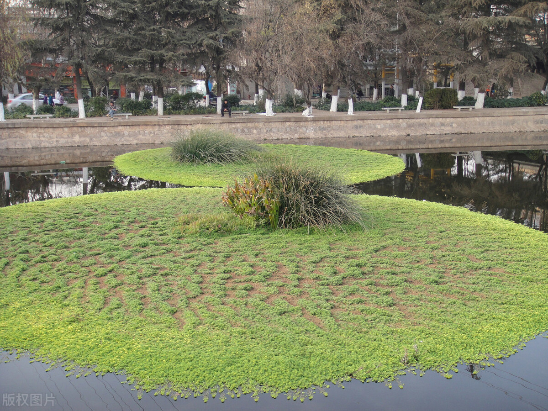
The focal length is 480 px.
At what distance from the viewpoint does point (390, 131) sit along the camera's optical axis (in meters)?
24.6

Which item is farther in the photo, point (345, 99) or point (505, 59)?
point (345, 99)

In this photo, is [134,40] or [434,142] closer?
[434,142]

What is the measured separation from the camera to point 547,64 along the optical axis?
3331 centimetres

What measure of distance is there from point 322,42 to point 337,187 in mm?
18925

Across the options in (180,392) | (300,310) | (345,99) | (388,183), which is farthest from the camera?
(345,99)

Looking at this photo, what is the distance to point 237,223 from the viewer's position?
7816 millimetres

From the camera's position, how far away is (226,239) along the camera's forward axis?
24.1 feet

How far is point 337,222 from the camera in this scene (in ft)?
25.0

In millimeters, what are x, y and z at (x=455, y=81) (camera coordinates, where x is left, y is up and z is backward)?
(-16156, 11076, -43062)

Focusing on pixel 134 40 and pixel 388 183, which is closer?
pixel 388 183

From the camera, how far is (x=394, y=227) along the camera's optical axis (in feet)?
26.2

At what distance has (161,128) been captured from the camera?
2228 centimetres

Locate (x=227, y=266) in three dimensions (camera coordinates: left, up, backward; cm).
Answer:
(61, -79, -631)

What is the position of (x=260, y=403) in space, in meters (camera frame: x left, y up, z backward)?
(0.11, -1.56, -3.82)

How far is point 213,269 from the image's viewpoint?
6238 mm

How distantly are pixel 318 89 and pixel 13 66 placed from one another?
31.3m

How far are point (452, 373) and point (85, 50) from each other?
24.7 meters

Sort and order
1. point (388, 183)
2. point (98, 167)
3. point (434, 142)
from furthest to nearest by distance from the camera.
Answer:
1. point (434, 142)
2. point (98, 167)
3. point (388, 183)

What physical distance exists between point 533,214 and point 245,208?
19.3 ft

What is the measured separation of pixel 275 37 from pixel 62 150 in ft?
37.7

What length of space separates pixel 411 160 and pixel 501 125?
11.8 m

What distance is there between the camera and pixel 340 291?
559 cm
